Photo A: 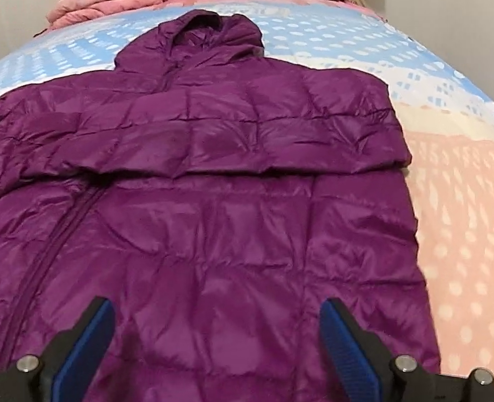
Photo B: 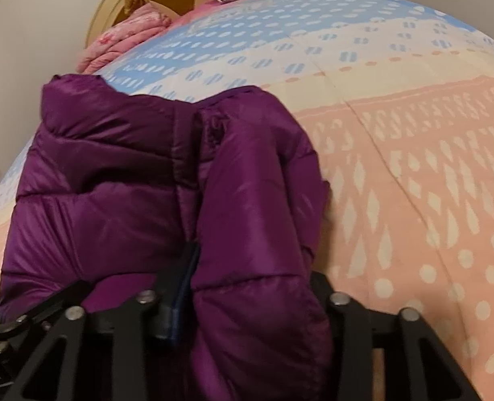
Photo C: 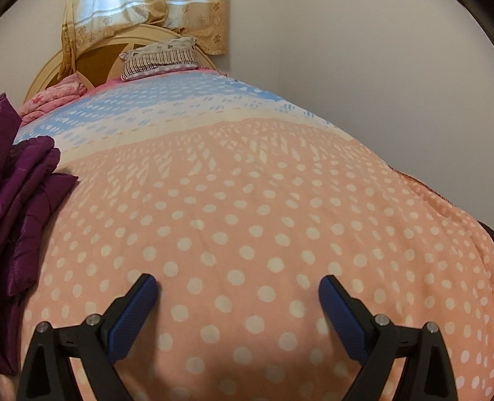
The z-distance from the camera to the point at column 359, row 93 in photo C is 924 millimeters.
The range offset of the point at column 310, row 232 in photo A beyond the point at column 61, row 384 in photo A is 111 millimeters.
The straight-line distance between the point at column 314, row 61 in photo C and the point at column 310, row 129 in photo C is 1242 millimeters.
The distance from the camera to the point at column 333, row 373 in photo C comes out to 76 millimeters.
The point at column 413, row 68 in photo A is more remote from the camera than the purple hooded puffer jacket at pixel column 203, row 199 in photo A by 281 millimeters.
